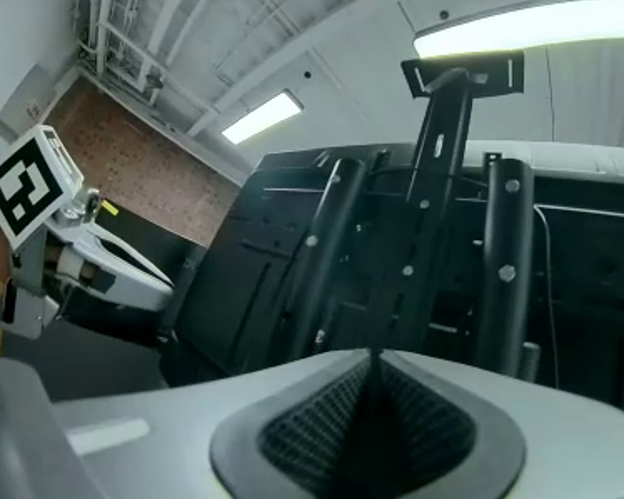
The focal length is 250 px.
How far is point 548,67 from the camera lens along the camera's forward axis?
0.818 meters

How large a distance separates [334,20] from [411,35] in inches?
18.61

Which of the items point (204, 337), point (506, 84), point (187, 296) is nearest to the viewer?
point (506, 84)

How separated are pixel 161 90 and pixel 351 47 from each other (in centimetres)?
241.3

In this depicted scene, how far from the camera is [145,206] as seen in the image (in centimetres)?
306.3

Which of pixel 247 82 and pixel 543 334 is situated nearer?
pixel 543 334

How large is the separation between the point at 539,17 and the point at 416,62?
730 mm

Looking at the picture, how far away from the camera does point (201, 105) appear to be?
260.0 cm

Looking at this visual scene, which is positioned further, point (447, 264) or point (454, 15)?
point (454, 15)

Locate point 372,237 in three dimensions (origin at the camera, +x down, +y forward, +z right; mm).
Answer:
(-15, 316, 77)

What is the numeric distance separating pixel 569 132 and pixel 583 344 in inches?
79.45

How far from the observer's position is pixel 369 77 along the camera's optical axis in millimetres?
1553

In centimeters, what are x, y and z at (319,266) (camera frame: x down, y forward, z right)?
(1.9, 29.4, 0.8)

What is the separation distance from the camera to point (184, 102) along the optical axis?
2.668 meters

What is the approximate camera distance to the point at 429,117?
1.077 ft

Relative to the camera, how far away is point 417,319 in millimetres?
241

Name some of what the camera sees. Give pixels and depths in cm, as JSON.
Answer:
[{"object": "stand", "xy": [504, 257], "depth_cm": 17.3}]

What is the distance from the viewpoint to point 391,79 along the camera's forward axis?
4.877 feet
